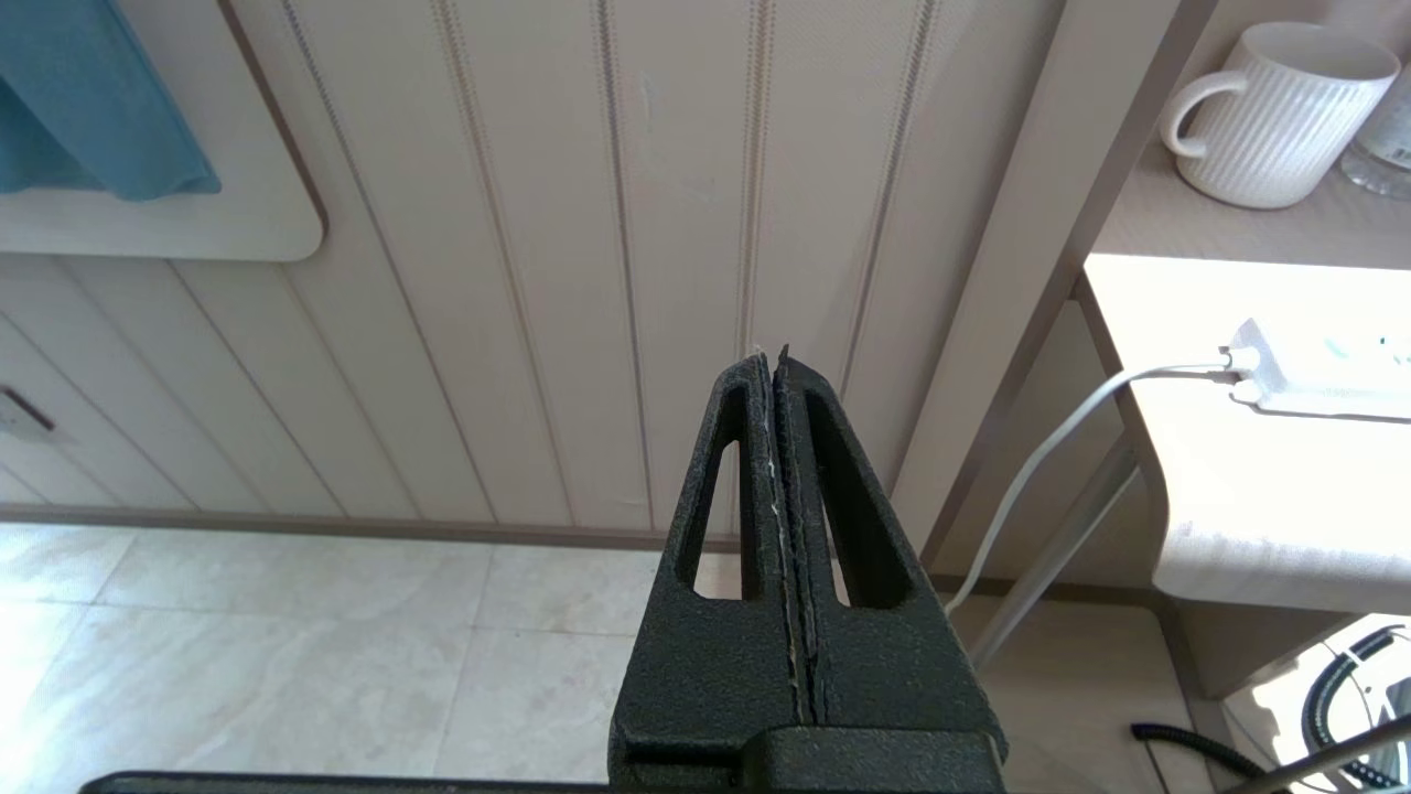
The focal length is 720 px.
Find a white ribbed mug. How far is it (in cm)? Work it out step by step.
Location: (1295, 92)
Edges: (1223, 68), (1338, 154)
Size in the image = sqrt((1338 - 1223)^2 + (154 - 68)^2) = 144 px
Real size: about 9.2 cm
Distance from the camera = focal length * real size / size in the image = 720 * 9.2 / 144 = 46.0 cm
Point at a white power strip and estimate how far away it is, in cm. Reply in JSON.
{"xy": [1325, 367], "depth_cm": 37.2}
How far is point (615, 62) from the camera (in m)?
0.609
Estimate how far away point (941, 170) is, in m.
0.650
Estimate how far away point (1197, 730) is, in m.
0.986
